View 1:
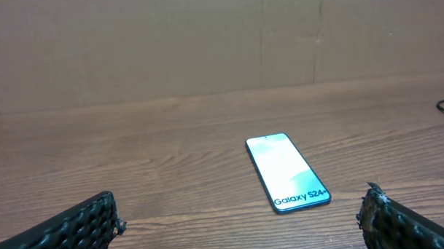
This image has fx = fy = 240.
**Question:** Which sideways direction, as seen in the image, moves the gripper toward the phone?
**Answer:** right

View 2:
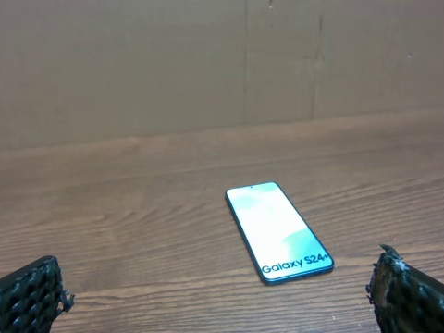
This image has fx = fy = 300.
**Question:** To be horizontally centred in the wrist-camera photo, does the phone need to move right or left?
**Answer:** left

